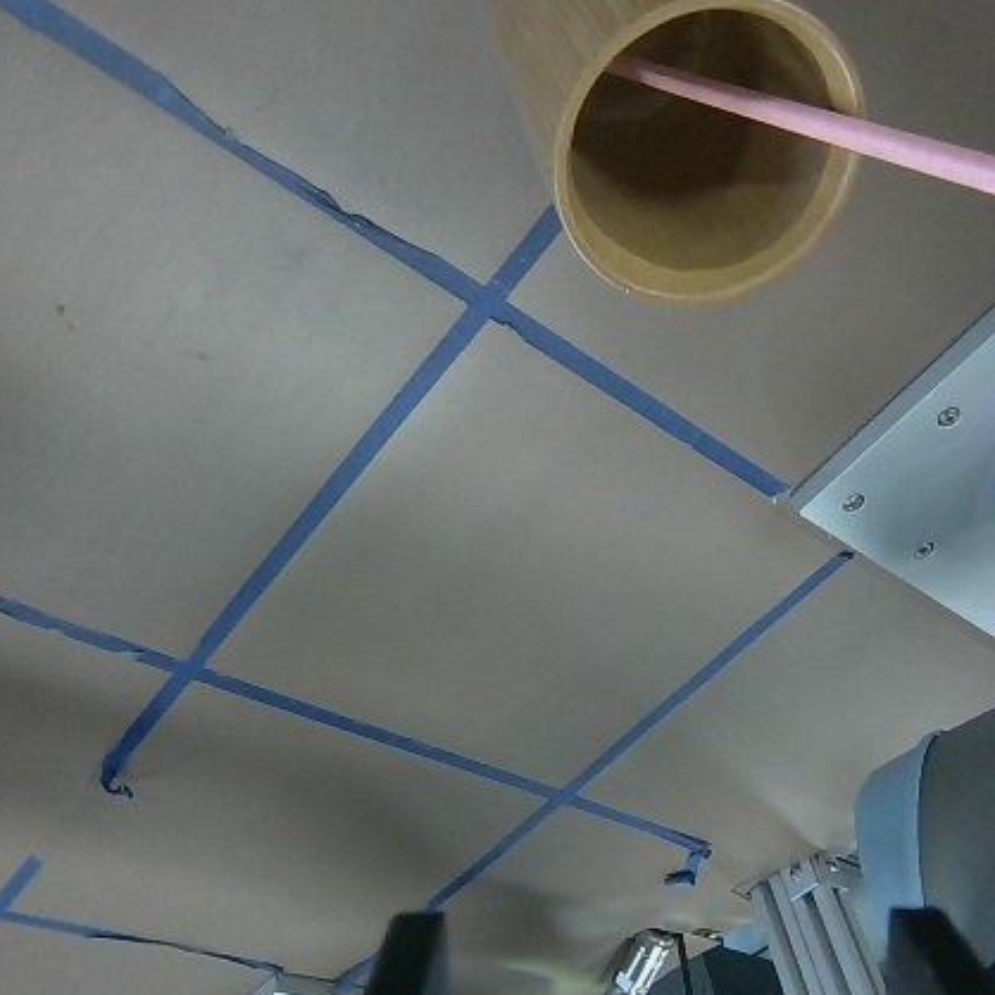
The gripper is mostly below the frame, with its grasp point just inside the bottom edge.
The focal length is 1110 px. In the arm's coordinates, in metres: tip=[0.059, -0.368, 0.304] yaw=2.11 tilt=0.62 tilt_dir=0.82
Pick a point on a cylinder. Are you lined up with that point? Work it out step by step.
Cylinder: pixel (686, 201)
Going straight down, the gripper lands at: (442, 176)
Gap right in the image ≈ 0.066 m
Gap up in the image ≈ 0.017 m, ignoring height (the point only appears below the landing spot because of the viewpoint)
Image right, in the arm's axes = (cos(yaw), sin(yaw)) = (cos(2.11), sin(2.11)) = (-0.513, 0.858)
Image up, in the arm's axes = (-sin(yaw), cos(yaw)) = (-0.858, -0.513)
Move = gap right · image right + gap up · image up = 0.066 · (-0.513, 0.858) + 0.017 · (-0.858, -0.513) = (-0.048, 0.048) m
New position = tip + move = (0.059, -0.368) + (-0.048, 0.048) = (0.011, -0.320) m
Length of the move = √((-0.048)² + 0.048²) = 0.068 m
Lined up (within 0.02 m)? 0.068 ≥ 0.02, so no
